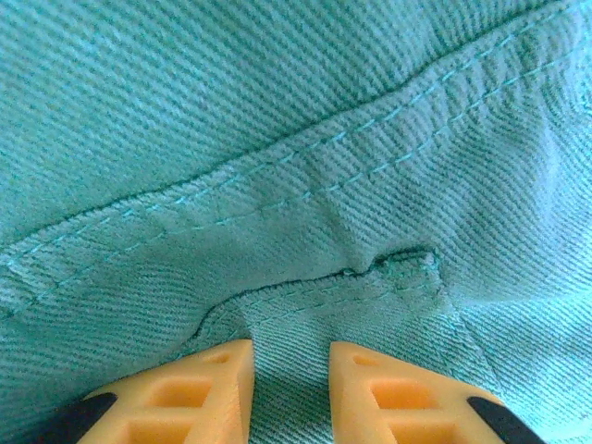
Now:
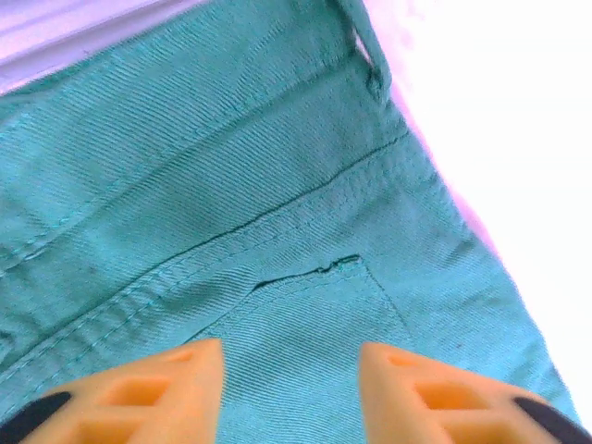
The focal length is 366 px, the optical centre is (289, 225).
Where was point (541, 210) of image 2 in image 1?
out of view
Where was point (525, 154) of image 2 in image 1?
out of view
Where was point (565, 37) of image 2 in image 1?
out of view
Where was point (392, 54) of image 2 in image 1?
out of view
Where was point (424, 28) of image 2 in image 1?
out of view
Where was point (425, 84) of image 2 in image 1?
out of view
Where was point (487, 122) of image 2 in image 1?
out of view
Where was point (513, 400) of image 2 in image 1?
on the gripper
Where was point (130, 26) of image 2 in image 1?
out of view
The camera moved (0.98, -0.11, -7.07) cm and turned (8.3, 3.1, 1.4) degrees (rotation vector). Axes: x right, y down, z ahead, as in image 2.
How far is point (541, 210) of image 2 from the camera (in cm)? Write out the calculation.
In image 1: out of view, so can't triangulate
Depth ~ 21.7 cm
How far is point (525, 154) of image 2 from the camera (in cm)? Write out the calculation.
In image 1: out of view, so can't triangulate
Depth ~ 21.0 cm
